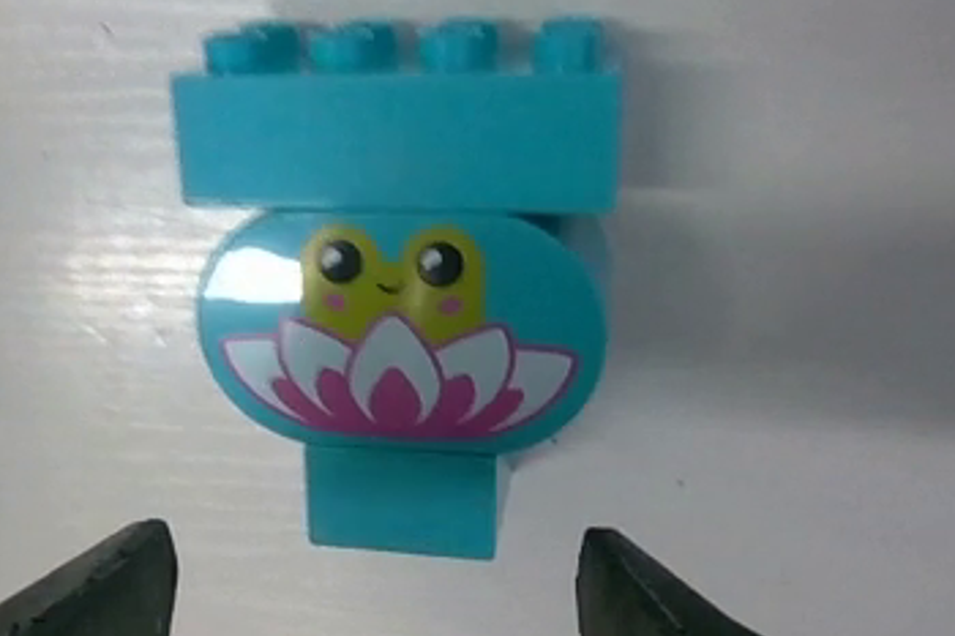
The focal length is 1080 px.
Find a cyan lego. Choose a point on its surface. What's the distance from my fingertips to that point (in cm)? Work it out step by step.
Where the fingertips would meet: pixel (371, 554), depth ≈ 14.9 cm
Cyan lego: pixel (347, 118), depth ≈ 15.1 cm
Ahead = object depth − fingertip depth = 15.1 − 14.9 = 0.2 cm
Right of the fingertips ≈ -0.3 cm
Down from the fingertips ≈ -6.1 cm
Distance = √(ahead² + right² + down²) = √(0.2² + (-0.3)² + (-6.1)²) = 6.1 cm
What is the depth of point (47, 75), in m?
0.188
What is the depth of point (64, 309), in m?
0.207
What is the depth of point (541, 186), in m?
0.150
